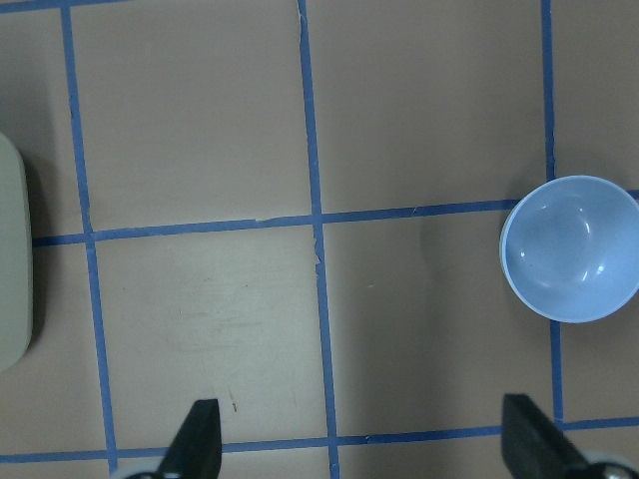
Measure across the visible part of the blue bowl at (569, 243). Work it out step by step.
True span ~ 13.3 cm
Edges: (569, 177), (569, 321)
Span in the image = 321 - 177 = 144 px
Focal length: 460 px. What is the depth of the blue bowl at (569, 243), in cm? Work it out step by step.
Depth = focal length * true span / span in the image = 460 * 13.3 / 144 = 42.5 cm
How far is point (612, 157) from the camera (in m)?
0.47
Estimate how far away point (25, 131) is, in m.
0.48
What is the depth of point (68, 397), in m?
0.50
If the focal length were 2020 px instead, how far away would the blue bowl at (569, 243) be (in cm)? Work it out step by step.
Depth = focal length * true span / span in the image = 2020 * 13.3 / 144 = 186.6 cm
